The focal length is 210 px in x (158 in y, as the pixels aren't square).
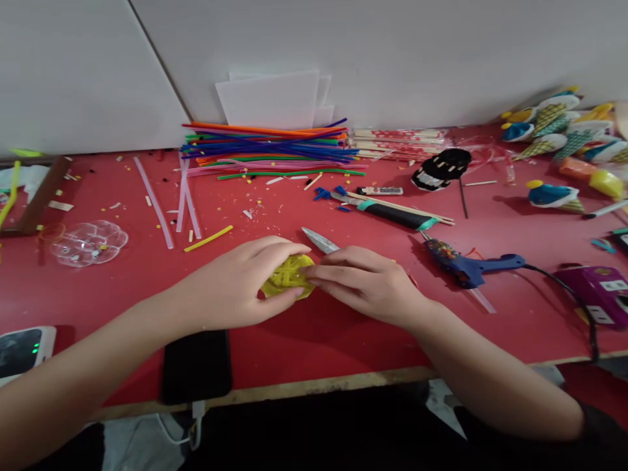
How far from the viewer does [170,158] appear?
39.8 cm

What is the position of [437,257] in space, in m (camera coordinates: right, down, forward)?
(0.184, 0.045, 0.342)

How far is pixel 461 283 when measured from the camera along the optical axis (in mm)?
327

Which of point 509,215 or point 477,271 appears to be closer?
point 477,271

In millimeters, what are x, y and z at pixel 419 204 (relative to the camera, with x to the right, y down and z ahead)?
(188, -75, 411)

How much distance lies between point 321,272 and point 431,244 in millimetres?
225

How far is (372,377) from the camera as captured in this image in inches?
10.16

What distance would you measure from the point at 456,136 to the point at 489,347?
1.829 feet

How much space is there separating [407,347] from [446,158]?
0.381 meters

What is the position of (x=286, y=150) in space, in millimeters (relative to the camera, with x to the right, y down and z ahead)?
(-56, -219, 401)

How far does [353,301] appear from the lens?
20.9 cm

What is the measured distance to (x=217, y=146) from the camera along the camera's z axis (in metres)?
0.383

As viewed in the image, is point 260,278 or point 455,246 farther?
point 455,246

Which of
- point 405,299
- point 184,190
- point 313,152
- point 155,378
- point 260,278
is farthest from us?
point 313,152

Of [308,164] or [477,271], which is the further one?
[308,164]

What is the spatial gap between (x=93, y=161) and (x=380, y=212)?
0.588 meters

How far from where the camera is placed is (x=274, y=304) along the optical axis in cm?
17.9

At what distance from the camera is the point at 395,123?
492 mm

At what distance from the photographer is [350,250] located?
8.28 inches

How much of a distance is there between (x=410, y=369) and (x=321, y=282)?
20.2cm

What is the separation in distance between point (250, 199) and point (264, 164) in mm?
108

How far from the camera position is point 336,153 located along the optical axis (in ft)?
1.360

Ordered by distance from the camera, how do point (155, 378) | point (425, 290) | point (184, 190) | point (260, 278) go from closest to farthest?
1. point (260, 278)
2. point (155, 378)
3. point (425, 290)
4. point (184, 190)
